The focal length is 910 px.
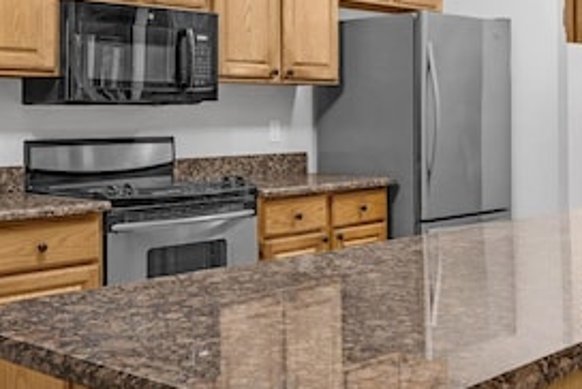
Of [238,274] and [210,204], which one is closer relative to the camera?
[238,274]

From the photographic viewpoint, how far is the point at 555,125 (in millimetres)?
4964

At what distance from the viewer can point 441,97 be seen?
4.52m

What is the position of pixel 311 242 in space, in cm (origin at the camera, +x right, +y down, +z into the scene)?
(10, 22, 423)

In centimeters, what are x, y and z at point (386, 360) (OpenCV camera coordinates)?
(11, 19, 105)

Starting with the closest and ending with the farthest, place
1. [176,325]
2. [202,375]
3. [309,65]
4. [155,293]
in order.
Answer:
[202,375]
[176,325]
[155,293]
[309,65]

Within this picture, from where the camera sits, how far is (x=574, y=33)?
204cm

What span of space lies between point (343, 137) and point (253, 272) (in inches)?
125

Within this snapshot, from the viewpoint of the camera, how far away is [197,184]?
3.89 meters

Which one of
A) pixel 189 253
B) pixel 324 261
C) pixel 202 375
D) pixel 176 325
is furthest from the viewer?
pixel 189 253

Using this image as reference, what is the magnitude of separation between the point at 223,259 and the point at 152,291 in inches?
89.7

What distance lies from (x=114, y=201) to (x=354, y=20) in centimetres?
192

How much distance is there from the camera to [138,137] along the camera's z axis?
162 inches

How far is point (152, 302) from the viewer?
1404 mm

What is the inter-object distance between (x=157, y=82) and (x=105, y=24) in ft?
1.10

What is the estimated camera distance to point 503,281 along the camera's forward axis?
1545 millimetres

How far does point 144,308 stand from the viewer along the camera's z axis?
1.36 meters

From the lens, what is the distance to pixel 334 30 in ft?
15.1

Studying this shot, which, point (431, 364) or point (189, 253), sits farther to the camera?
point (189, 253)

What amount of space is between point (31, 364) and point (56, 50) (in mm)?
2530

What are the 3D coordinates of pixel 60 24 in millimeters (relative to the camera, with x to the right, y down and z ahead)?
(-884, -656, 3479)

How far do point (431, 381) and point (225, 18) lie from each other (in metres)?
3.32

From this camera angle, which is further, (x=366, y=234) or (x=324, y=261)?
(x=366, y=234)
